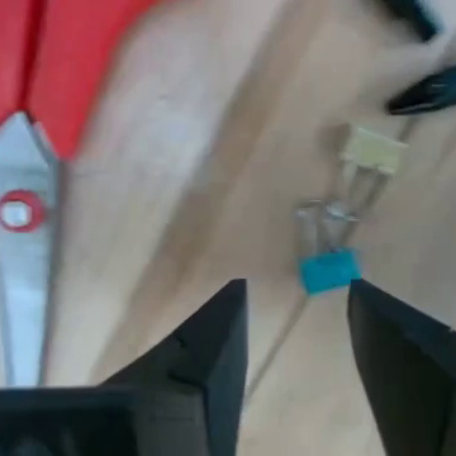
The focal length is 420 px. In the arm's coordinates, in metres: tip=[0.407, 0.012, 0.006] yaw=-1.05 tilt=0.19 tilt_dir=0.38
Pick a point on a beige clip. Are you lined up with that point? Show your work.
Beige clip: pixel (373, 150)
Going straight down, the gripper lands at: (305, 290)
Gap right in the image ~ 0.017 m
Gap up in the image ~ 0.038 m
Image right, in the arm's axes = (cos(yaw), sin(yaw)) = (cos(-1.05), sin(-1.05)) = (0.498, -0.867)
Image up, in the arm's axes = (-sin(yaw), cos(yaw)) = (0.867, 0.498)
Move = gap right * image right + gap up * image up = 0.017 * (0.498, -0.867) + 0.038 * (0.867, 0.498) = (0.041, 0.004) m
Target = tip + move = (0.407, 0.012) + (0.041, 0.004) = (0.448, 0.016) m
Length of the move = sqrt(0.041**2 + 0.004**2) = 0.041 m
Lined up (within 0.02 m)? 0.041 >= 0.02, so no
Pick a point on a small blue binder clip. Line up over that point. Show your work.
Small blue binder clip: pixel (327, 271)
Going straight down, the gripper lands at: (305, 290)
Gap right in the image ~ 0.005 m
Gap up in the image ~ 0.005 m
Image right, in the arm's axes = (cos(yaw), sin(yaw)) = (cos(-1.05), sin(-1.05)) = (0.498, -0.867)
Image up, in the arm's axes = (-sin(yaw), cos(yaw)) = (0.867, 0.498)
Move = gap right * image right + gap up * image up = 0.005 * (0.498, -0.867) + 0.005 * (0.867, 0.498) = (0.007, -0.002) m
Target = tip + move = (0.407, 0.012) + (0.007, -0.002) = (0.414, 0.010) m
Length of the move = sqrt(0.007**2 + (-0.002)**2) = 0.007 m
Already lined up (within 0.02 m)? 0.007 < 0.02, so yes
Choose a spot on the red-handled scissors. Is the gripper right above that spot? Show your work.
Red-handled scissors: pixel (24, 151)
Going straight down, the gripper lands at: (305, 290)
Gap right in the image ~ -0.071 m
Gap up in the image ~ 0.037 m
Image right, in the arm's axes = (cos(yaw), sin(yaw)) = (cos(-1.05), sin(-1.05)) = (0.498, -0.867)
Image up, in the arm's axes = (-sin(yaw), cos(yaw)) = (0.867, 0.498)
Move = gap right * image right + gap up * image up = -0.071 * (0.498, -0.867) + 0.037 * (0.867, 0.498) = (-0.003, 0.080) m
Target = tip + move = (0.407, 0.012) + (-0.003, 0.080) = (0.404, 0.092) m
Length of the move = sqrt((-0.003)**2 + 0.080**2) = 0.080 m
Lined up (within 0.02 m)? 0.080 >= 0.02, so no
